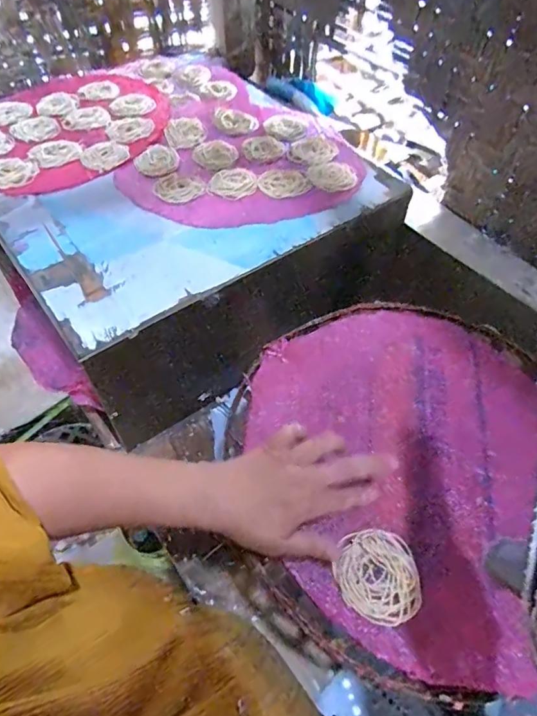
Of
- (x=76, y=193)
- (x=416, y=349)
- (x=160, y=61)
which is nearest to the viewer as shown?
(x=416, y=349)

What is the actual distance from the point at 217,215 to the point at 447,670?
0.559 metres

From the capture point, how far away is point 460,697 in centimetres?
34.3

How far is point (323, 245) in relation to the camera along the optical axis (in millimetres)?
611

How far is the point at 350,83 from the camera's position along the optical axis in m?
1.124

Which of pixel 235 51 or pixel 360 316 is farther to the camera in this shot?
pixel 235 51

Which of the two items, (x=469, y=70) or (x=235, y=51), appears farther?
(x=235, y=51)

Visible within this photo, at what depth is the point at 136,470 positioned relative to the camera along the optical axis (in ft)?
1.201

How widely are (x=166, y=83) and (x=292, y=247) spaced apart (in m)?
0.494

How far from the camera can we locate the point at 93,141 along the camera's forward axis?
0.729 m

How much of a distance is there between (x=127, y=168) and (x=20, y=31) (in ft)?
1.852

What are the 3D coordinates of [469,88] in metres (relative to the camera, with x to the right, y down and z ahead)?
(0.334, -0.449, 0.763)

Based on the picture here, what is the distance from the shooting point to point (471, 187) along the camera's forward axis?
84.5 centimetres

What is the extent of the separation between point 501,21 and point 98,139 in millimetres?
631

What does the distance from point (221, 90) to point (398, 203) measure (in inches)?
16.39

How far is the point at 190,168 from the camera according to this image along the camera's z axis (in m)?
0.693

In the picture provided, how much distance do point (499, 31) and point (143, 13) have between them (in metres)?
0.788

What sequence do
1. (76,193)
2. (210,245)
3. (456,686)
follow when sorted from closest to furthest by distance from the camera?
(456,686), (210,245), (76,193)

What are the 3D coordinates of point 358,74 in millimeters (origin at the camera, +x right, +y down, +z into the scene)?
(219, -692, 1116)

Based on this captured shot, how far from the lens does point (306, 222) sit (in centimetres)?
63.0

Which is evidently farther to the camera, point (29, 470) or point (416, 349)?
point (416, 349)

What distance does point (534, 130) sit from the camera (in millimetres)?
699

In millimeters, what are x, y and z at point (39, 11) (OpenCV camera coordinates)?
(-478, -723, 954)
